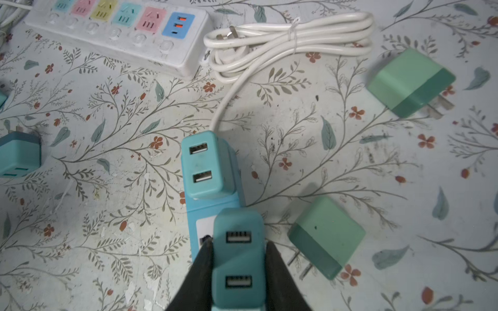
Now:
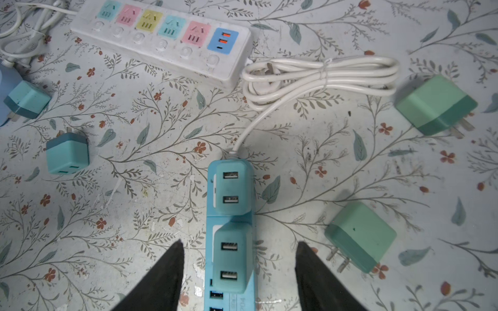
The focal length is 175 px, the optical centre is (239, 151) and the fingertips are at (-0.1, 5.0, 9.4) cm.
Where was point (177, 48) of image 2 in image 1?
[130, 35]
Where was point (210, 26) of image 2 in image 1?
[166, 10]
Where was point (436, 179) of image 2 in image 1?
[414, 167]
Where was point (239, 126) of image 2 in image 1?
[199, 117]
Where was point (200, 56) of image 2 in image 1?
[153, 42]
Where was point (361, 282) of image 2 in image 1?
[329, 290]
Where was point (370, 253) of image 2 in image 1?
[333, 255]
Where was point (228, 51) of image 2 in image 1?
[183, 36]
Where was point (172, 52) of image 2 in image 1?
[125, 40]
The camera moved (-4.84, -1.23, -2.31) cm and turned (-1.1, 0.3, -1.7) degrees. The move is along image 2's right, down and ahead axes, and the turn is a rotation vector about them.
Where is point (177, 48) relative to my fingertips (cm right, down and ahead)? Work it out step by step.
Same point in image 1: (130, 35)
Lens distortion: small
Corrected for the turn = (130, 35) rotated by (1.1, -0.3, 1.7) degrees = (131, 26)
Disparity in x = 131 - 177 = -46 px
Pixels from centre = 131 - 239 = -108 px
Depth = (focal length * move right - pixels from centre * move ahead) / disparity = (175 * (-4.84) - (-108) * (-2.31)) / (-46) = (-847 - 249.48) / (-46) = -1096.48 / (-46) = 23.8 cm
Right of the camera: about -8.6 cm
Down from the camera: about -13.1 cm
Offset = (right, down, depth) - fingertips = (-8.6, -13.1, 23.8) - (-0.1, 5.0, 9.4) = (-8.5, -18.1, 14.4) cm
Is that point where the fingertips would close? no
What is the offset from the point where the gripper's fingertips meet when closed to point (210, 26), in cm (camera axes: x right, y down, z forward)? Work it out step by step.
Same point in image 1: (166, 10)
Lens distortion: small
Corrected for the turn = (166, 10) rotated by (1.1, -0.3, 1.7) degrees = (168, 2)
Disparity in x = 168 - 210 = -42 px
Pixels from centre = 168 - 239 = -71 px
Depth = (focal length * move right - pixels from centre * move ahead) / disparity = (175 * (-4.84) - (-71) * (-2.31)) / (-42) = (-847 - 164.01) / (-42) = -1011.01 / (-42) = 24.1 cm
Right of the camera: about -4.0 cm
Down from the camera: about -16.2 cm
Offset = (right, down, depth) - fingertips = (-4.0, -16.2, 24.1) - (-0.1, 5.0, 9.4) = (-3.9, -21.2, 14.7) cm
Is that point where the fingertips would close? no
